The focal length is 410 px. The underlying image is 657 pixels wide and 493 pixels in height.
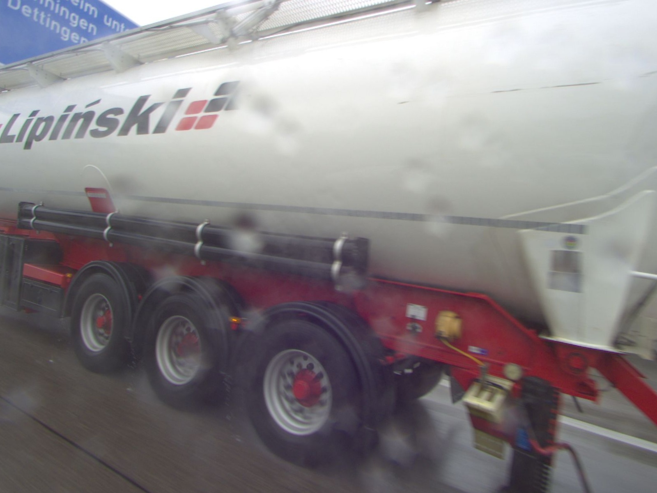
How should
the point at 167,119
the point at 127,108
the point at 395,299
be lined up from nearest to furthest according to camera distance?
the point at 395,299 → the point at 167,119 → the point at 127,108

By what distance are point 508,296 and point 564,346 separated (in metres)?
0.42

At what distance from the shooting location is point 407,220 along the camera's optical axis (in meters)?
2.72

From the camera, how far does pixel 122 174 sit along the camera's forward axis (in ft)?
14.1

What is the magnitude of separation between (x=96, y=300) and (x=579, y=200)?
5.12 metres

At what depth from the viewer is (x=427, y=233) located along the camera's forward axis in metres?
2.67

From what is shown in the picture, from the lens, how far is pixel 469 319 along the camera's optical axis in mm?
2751

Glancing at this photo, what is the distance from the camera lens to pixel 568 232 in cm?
223

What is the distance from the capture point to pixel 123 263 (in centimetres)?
487

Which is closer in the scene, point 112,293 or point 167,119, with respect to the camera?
point 167,119

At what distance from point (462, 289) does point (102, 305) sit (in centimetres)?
382

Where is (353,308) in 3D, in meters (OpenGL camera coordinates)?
(0.20, -0.47, -3.21)

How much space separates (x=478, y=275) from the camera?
262 centimetres

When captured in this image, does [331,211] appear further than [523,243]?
Yes

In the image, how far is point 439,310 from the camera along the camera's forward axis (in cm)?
273

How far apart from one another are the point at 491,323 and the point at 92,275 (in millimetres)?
4671

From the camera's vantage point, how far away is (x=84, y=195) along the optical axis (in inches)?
189

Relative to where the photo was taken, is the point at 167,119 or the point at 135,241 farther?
the point at 135,241

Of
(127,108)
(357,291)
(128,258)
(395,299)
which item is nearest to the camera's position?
(395,299)

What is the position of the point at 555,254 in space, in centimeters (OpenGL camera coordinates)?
(128, -4, -230)

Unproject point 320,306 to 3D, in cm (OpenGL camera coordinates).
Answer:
(-6, -48, -334)

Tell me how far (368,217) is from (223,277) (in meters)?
1.73

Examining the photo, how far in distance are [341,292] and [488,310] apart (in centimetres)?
112
